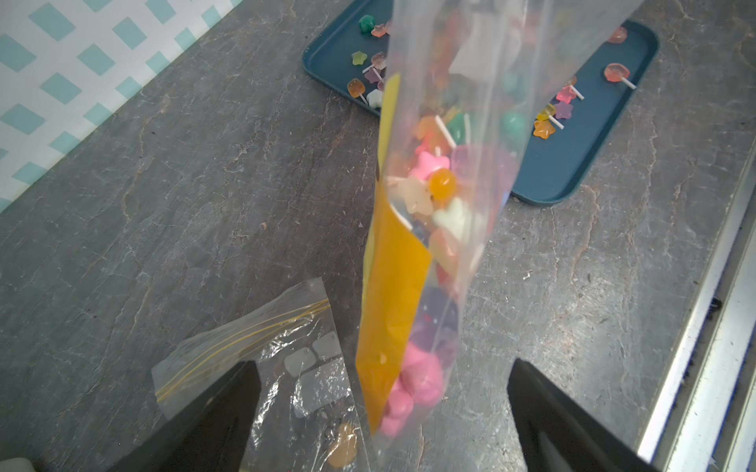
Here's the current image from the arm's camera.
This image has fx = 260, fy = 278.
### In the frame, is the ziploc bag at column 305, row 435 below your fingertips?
yes

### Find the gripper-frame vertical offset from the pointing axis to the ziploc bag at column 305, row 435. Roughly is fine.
down 0.16m

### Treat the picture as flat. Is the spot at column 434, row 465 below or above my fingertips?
below

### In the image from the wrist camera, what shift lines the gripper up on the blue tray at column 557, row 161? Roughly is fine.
right 0.18m, up 0.02m

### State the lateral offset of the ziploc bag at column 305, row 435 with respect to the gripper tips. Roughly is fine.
left 0.06m

